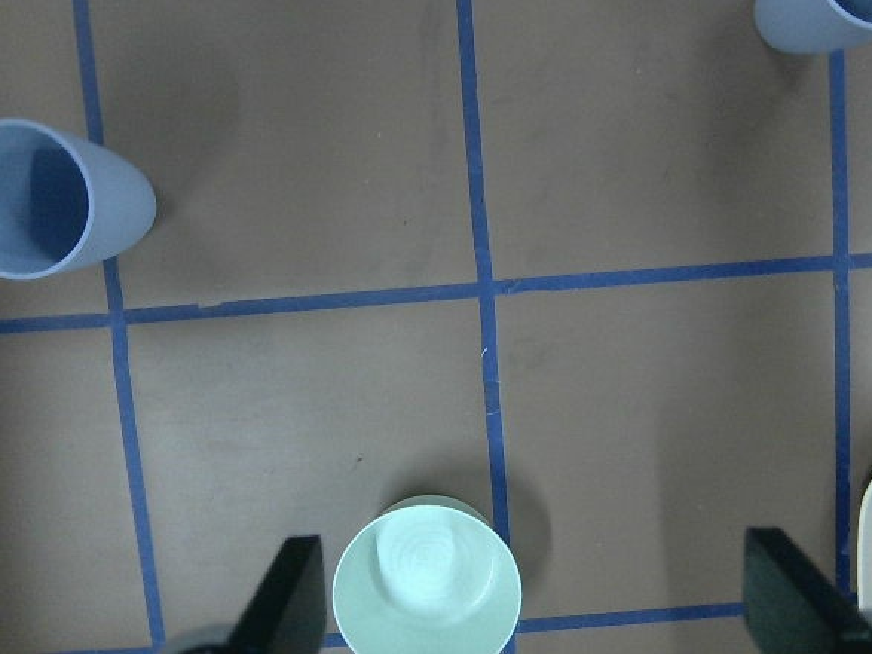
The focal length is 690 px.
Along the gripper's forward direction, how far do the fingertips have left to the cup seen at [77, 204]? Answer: Estimated 291mm.
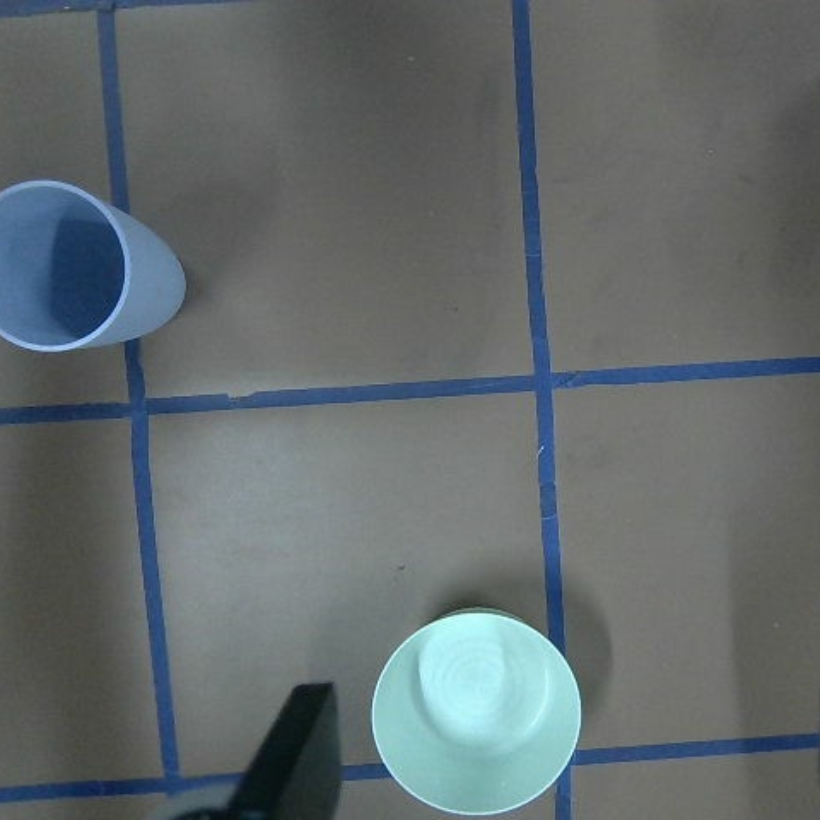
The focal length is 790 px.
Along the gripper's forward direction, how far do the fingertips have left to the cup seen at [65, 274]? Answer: Estimated 298mm.
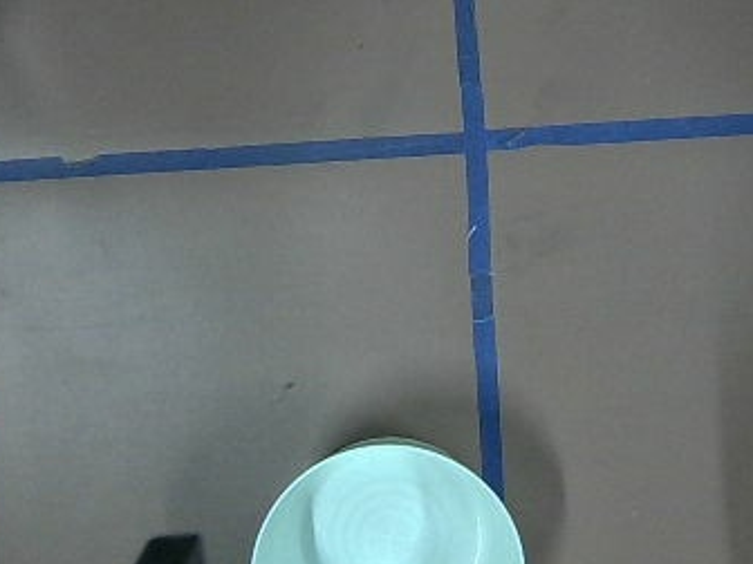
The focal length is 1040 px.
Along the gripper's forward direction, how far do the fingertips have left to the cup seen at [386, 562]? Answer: Estimated 322mm.
